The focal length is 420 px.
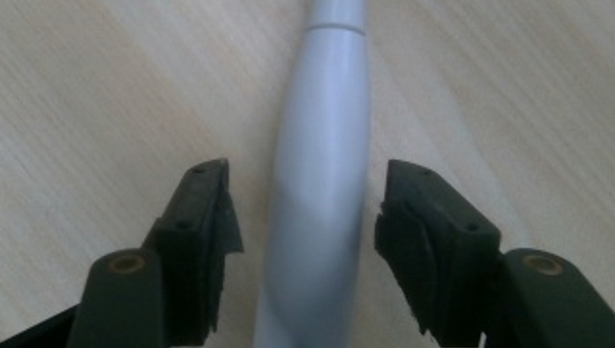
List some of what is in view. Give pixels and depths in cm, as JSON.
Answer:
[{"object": "toothbrush handle", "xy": [323, 125], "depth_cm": 11.1}]

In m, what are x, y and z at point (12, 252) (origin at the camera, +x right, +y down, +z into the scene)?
(-0.088, 0.024, 0.116)

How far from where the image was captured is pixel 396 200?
94mm

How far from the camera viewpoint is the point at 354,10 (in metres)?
0.118

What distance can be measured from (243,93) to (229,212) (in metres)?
0.037

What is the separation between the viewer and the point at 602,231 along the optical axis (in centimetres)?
13.7

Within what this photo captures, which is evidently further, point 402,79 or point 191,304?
point 402,79

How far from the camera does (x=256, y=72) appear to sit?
4.87 inches

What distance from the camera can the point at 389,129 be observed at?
12.9cm

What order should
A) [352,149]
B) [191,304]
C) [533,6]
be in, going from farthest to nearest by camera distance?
[533,6]
[352,149]
[191,304]

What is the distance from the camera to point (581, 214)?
0.136 meters

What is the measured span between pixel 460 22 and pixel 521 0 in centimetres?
2.0

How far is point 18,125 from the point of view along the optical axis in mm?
116

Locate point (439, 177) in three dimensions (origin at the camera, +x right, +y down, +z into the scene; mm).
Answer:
(28, 1, 92)

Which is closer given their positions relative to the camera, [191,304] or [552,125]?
[191,304]

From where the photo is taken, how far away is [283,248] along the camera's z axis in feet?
0.362

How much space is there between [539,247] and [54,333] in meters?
0.132

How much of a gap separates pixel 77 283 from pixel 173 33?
0.080m
